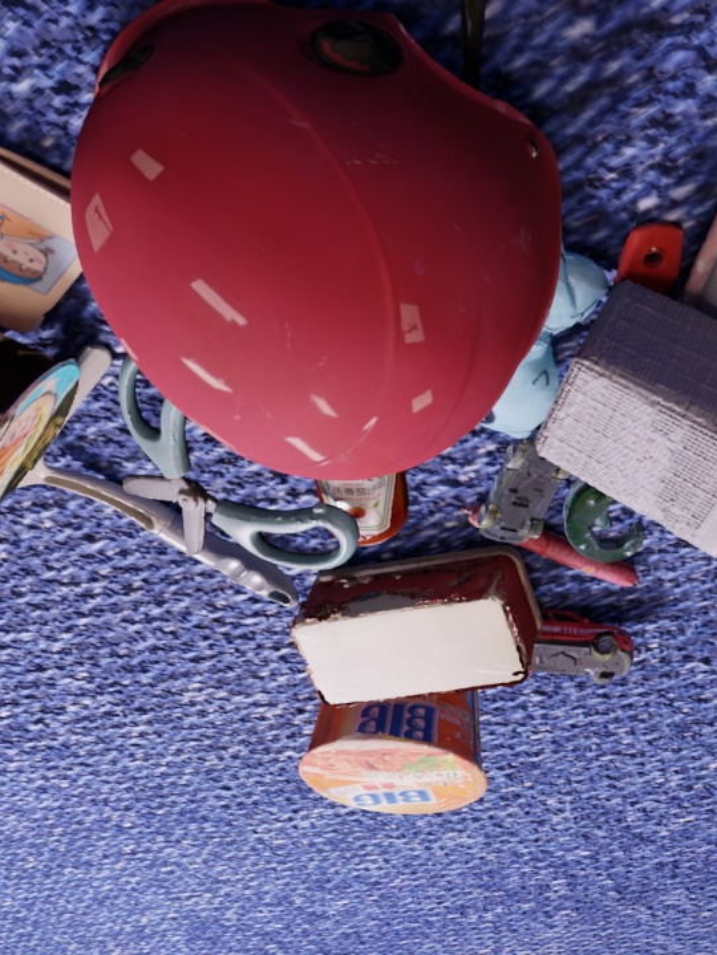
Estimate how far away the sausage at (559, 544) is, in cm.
86.7
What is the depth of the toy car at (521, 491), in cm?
79.6
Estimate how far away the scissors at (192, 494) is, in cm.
73.9
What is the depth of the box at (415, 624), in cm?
88.9
